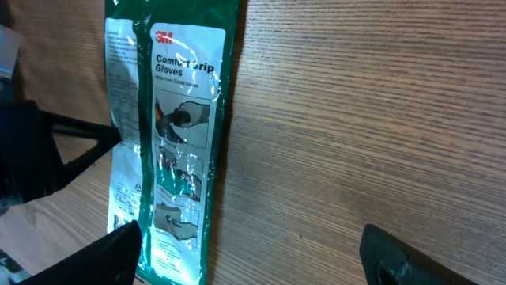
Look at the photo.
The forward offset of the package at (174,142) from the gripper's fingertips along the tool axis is 11.4 cm.
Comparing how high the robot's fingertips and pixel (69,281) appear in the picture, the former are higher.
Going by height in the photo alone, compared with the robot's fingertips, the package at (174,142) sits higher.
